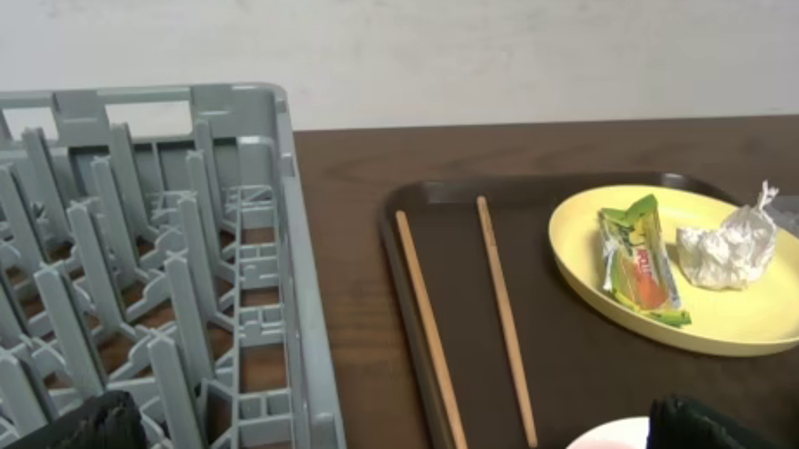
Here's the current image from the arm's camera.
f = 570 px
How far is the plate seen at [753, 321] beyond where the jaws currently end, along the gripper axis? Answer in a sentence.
The plate seen at [753, 321] lies ahead of the gripper tips, along the gripper axis, by 21.8 centimetres.

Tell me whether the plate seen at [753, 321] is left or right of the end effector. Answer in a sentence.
Relative to the end effector, the plate seen at [753, 321] falls on the right.

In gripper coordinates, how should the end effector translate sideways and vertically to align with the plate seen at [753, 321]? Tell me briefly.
Move 22.6 centimetres right and 13.6 centimetres down.

